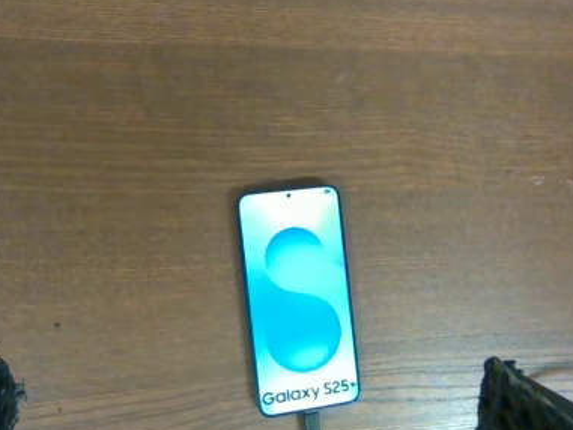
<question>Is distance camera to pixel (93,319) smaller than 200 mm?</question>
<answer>No</answer>
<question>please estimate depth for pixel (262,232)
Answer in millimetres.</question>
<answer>343 mm</answer>
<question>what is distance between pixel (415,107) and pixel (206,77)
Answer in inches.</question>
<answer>6.4 in</answer>
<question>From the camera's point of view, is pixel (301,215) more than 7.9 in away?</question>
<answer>Yes</answer>
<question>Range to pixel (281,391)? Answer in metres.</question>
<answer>0.344 m</answer>
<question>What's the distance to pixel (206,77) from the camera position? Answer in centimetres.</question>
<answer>34.7 cm</answer>
